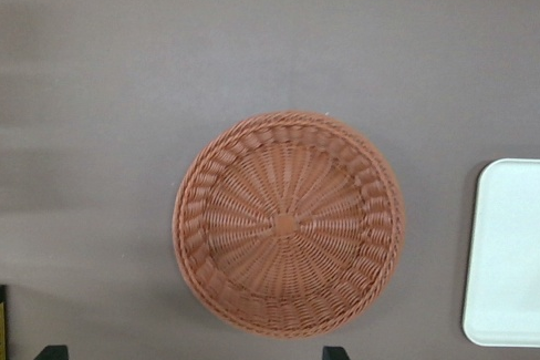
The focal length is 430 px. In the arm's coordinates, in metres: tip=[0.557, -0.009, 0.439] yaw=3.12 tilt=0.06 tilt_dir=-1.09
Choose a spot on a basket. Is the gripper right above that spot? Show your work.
Basket: pixel (288, 223)
Where the gripper would land: (229, 218)
Error right in the image ≈ 0.079 m
Error up in the image ≈ -0.006 m
Image right, in the arm's axes = (cos(yaw), sin(yaw)) = (cos(3.12), sin(3.12)) = (-1.000, 0.022)
Image up, in the arm's axes = (-sin(yaw), cos(yaw)) = (-0.022, -1.000)
Move = error right × image right + error up × image up = 0.079 × (-1.000, 0.022) + (-0.006) × (-0.022, -1.000) = (-0.079, 0.008) m
Goal = tip + move = (0.557, -0.009) + (-0.079, 0.008) = (0.478, -0.001) m
Distance to move = √((-0.079)² + 0.008²) = 0.079 m
Lined up (within 0.02 m)? 0.079 ≥ 0.02, so no
